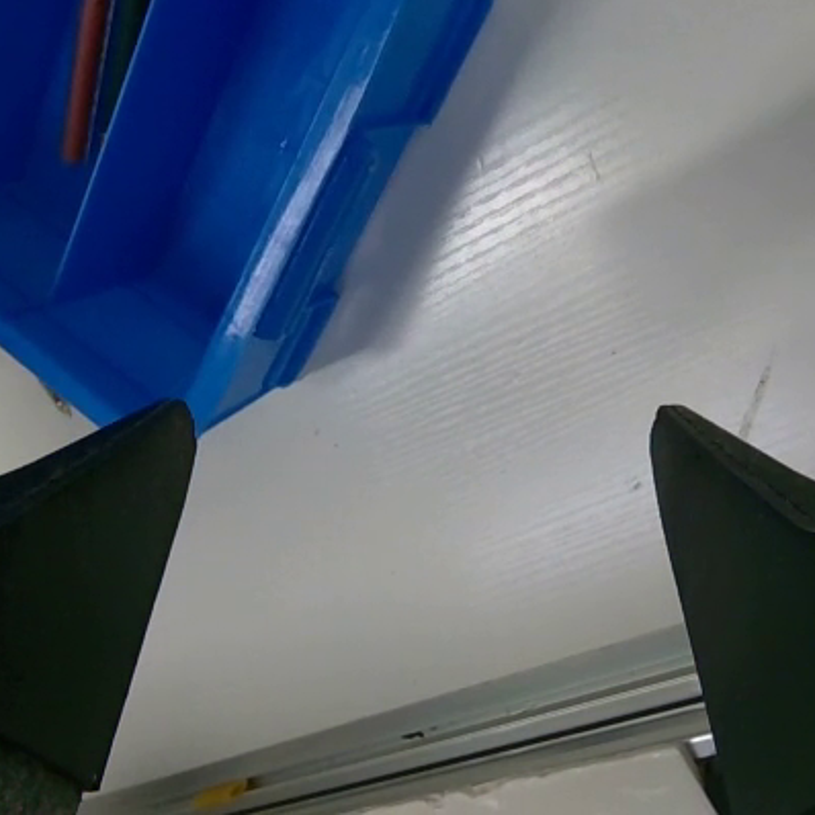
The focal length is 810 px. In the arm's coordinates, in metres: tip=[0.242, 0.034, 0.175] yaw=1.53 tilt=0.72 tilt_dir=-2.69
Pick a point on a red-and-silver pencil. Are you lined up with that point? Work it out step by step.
Red-and-silver pencil: at (95, 5)
Going straight down, the gripper lands at: (609, 268)
Offset right in the image ≈ -0.210 m
Offset up in the image ≈ 0.099 m
Image right, in the arm's axes = (cos(yaw), sin(yaw)) = (cos(1.53), sin(1.53)) = (0.041, 0.999)
Image up, in the arm's axes = (-sin(yaw), cos(yaw)) = (-0.999, 0.041)
Move = offset right × image right + offset up × image up = -0.210 × (0.041, 0.999) + 0.099 × (-0.999, 0.041) = (-0.108, -0.206) m
Target = tip + move = (0.242, 0.034) + (-0.108, -0.206) = (0.134, -0.172) m
Length of the move = √((-0.108)² + (-0.206)²) = 0.233 m
Lined up (within 0.02 m)? 0.233 ≥ 0.02, so no
